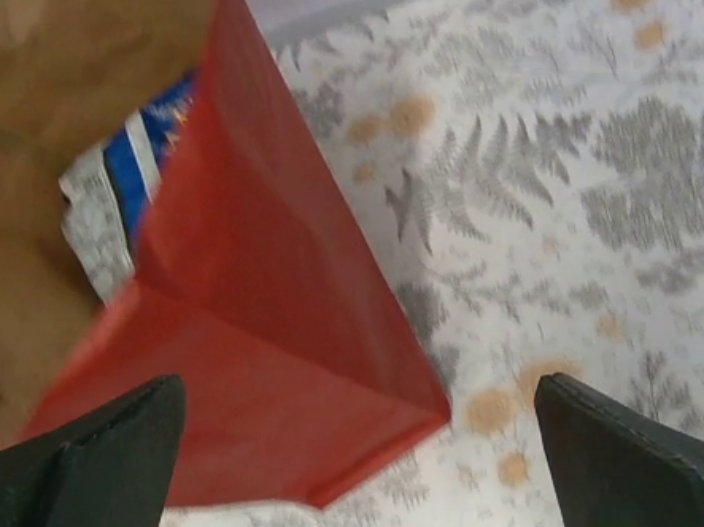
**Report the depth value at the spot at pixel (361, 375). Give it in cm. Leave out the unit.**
30.3

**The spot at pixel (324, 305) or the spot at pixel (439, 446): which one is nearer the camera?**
spot at pixel (324, 305)

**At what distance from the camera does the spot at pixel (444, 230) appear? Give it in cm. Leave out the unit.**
44.9

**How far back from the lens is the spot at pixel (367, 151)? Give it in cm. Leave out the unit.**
50.4

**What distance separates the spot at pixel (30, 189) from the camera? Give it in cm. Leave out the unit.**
45.1

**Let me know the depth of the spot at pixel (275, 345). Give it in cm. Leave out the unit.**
24.4

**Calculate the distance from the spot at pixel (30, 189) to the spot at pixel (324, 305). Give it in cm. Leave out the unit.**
28.7

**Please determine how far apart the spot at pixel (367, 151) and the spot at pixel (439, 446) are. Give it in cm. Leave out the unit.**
23.8

